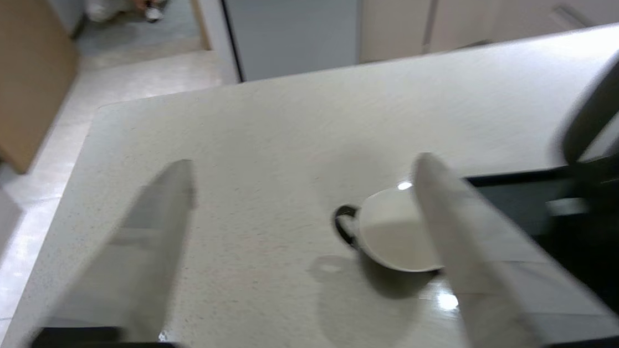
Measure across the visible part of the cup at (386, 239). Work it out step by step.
Actual size ≈ 7.7 cm
Edge pixels: (368, 197), (399, 270)
Size in the image = sqrt((399 - 368)^2 + (270 - 197)^2) = 79 px
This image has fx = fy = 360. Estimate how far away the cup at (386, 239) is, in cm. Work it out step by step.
Depth = focal length * actual size / size in the image = 360 * 7.7 / 79 = 35.1 cm
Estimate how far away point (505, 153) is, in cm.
48.3
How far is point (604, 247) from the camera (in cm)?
35.1
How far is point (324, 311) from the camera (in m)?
0.387
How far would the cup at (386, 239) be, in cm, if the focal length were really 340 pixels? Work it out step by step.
Depth = focal length * actual size / size in the image = 340 * 7.7 / 79 = 33.1 cm
